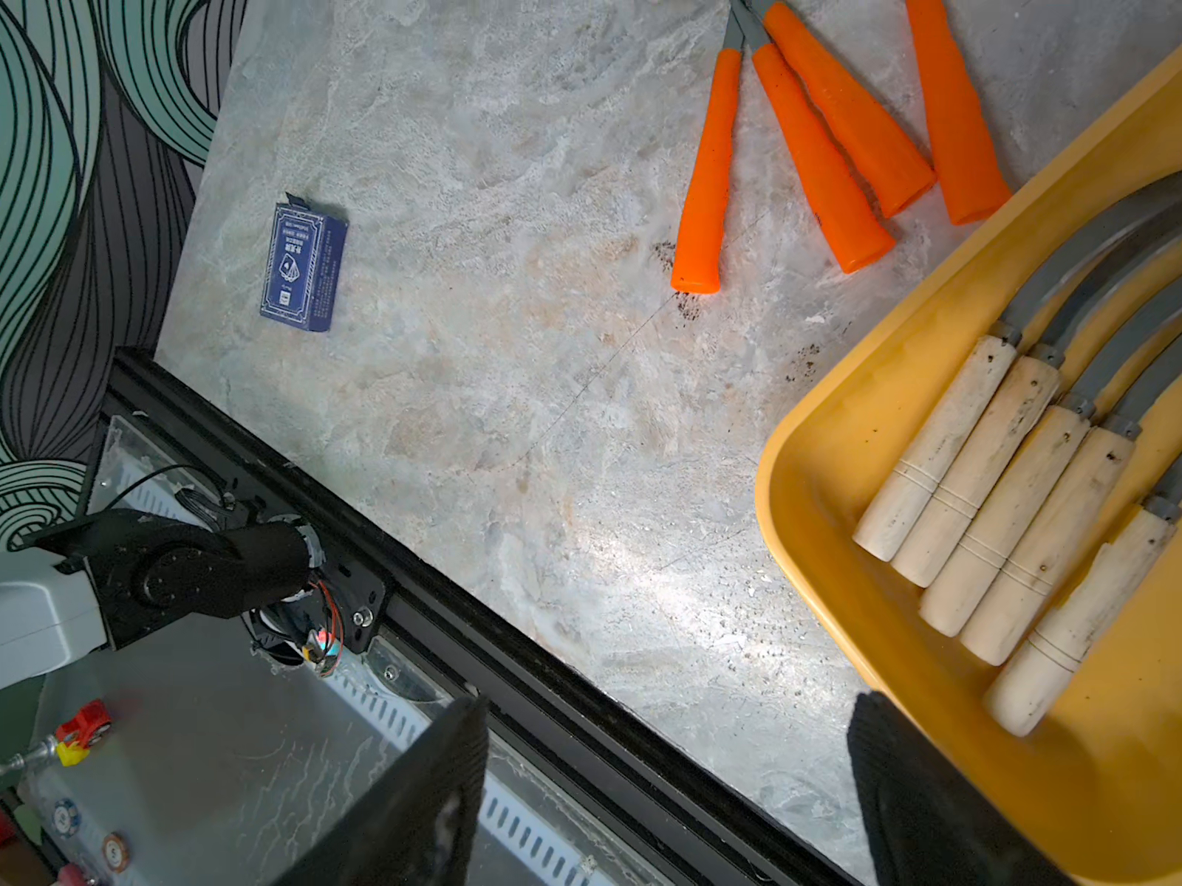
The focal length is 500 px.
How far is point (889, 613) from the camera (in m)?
0.288
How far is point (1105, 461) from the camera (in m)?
0.250
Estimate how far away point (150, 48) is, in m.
0.449
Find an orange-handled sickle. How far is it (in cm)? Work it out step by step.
Position in the image: (707, 198)
Edges: (695, 292), (717, 55)
Size in pixels = sqrt((717 - 695)**2 + (292 - 55)**2) = 238 px
Physical size ~ 14.4 cm
Depth = focal length * physical size / size in pixels = 500 * 14.4 / 238 = 30.3 cm
